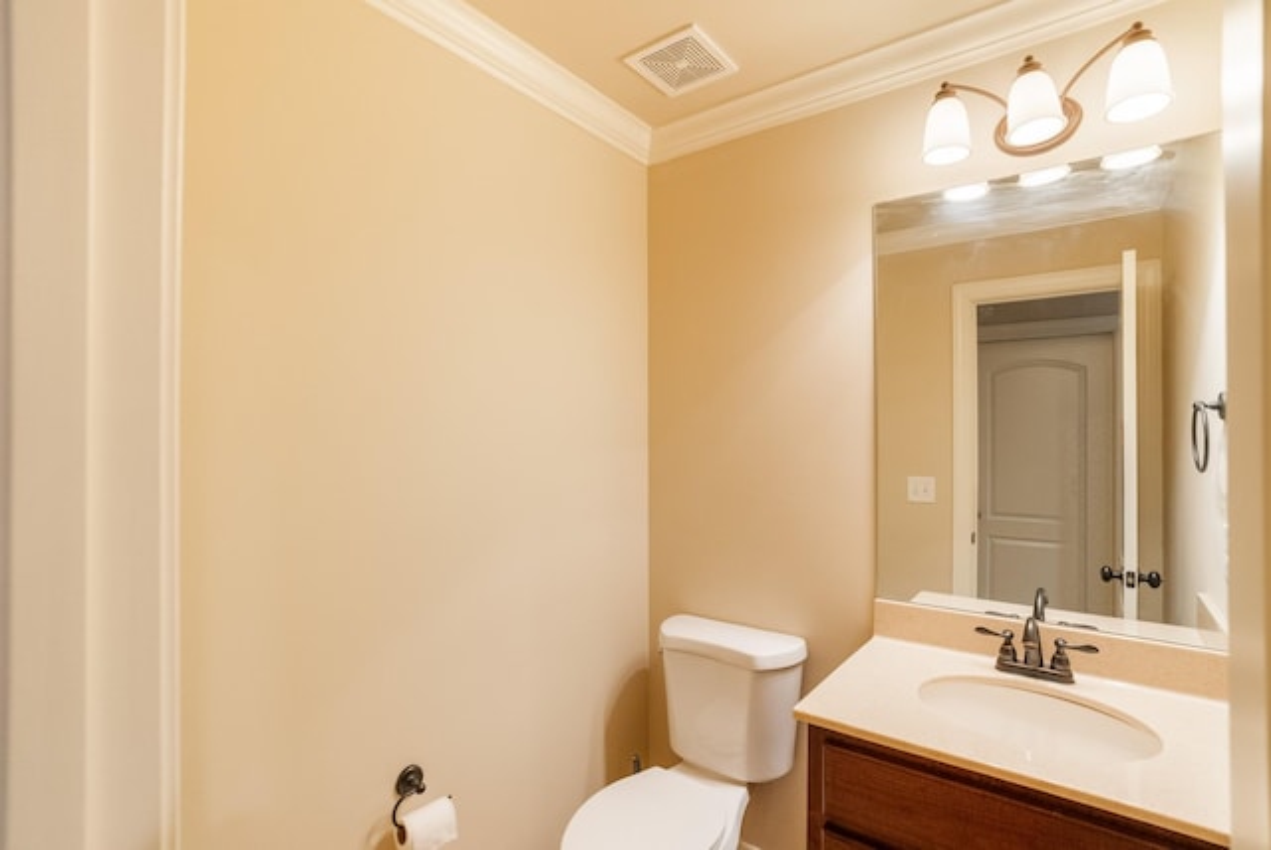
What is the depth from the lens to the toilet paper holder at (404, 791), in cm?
136.8
